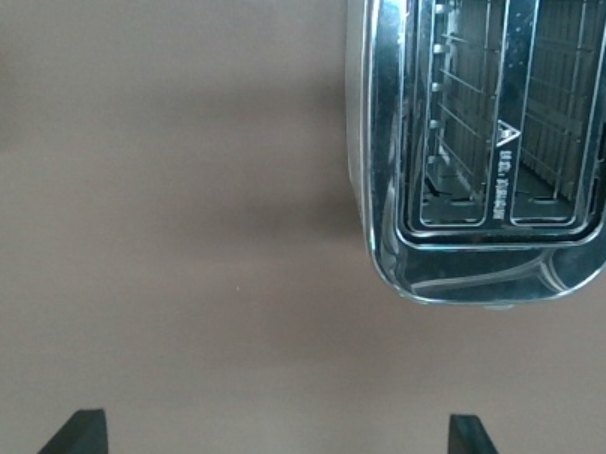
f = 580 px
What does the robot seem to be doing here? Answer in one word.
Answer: Reaching
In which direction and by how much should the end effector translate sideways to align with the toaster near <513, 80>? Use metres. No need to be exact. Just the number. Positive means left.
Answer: -0.11
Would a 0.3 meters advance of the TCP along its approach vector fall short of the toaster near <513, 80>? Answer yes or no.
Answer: no
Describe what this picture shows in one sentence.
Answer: A shiny metal toaster with two long slots sits at the upper right on a plain brownish-grey surface, with two dark gripper tips at the bottom edge.
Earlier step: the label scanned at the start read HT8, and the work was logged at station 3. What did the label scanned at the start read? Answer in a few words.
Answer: It read HT8
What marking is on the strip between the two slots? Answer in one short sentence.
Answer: It has a white warning triangle with some writing beside it.
